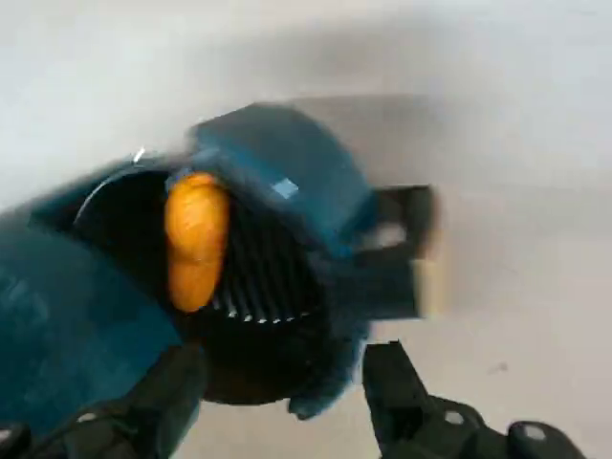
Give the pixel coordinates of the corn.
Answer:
(195, 239)

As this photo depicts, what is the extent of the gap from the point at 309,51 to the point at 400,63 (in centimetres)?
6.5

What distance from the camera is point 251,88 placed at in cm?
28.8

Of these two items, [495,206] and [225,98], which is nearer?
[495,206]

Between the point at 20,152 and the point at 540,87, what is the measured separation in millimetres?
482

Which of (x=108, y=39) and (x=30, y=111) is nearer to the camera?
(x=108, y=39)

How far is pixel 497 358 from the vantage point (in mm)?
338

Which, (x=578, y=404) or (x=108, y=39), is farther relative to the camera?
(x=578, y=404)

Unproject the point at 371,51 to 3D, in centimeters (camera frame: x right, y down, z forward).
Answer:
(4.3, -12.5, 25.2)

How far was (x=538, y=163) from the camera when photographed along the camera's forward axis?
0.25m

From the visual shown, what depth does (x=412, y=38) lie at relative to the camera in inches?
9.53

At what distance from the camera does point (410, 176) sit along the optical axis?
0.933 feet

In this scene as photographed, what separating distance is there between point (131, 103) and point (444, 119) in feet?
0.86

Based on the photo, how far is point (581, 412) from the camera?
0.34m

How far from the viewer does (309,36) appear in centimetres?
25.9

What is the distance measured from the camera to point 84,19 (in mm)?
301

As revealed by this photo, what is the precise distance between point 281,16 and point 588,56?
0.20 m

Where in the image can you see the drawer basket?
(264, 296)

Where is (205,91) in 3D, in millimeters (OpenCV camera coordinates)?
(-85, -116, 300)
